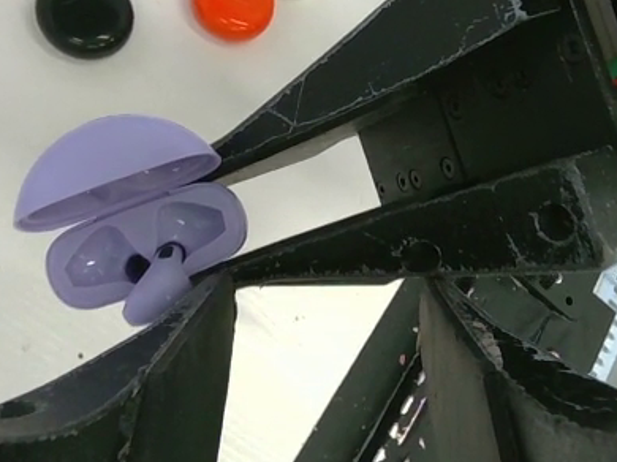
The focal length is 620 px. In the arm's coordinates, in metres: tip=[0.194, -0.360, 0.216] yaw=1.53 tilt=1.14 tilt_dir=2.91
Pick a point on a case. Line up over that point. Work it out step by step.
Case: at (127, 225)
Where the gripper would land: (324, 287)
Offset right in the picture ≈ -0.046 m
Offset up in the picture ≈ 0.014 m
Picture right, in the arm's axes = (cos(yaw), sin(yaw)) = (cos(1.53), sin(1.53)) = (0.041, 0.999)
Picture up, in the arm's axes = (-sin(yaw), cos(yaw)) = (-0.999, 0.041)
Move = offset right × picture right + offset up × picture up = -0.046 × (0.041, 0.999) + 0.014 × (-0.999, 0.041) = (-0.016, -0.045) m
New position = tip + move = (0.194, -0.360) + (-0.016, -0.045) = (0.178, -0.405) m
Length of the move = √((-0.016)² + (-0.045)²) = 0.048 m
Lined up to begin with (within 0.02 m)? 0.048 ≥ 0.02, so no
